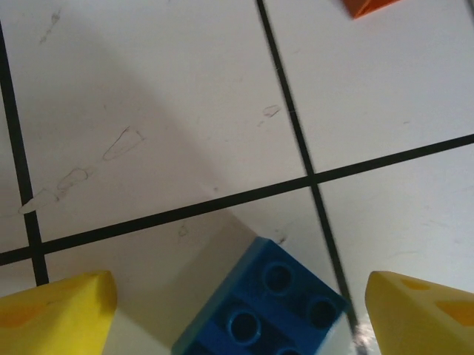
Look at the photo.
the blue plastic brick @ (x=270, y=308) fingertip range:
0.013 metres
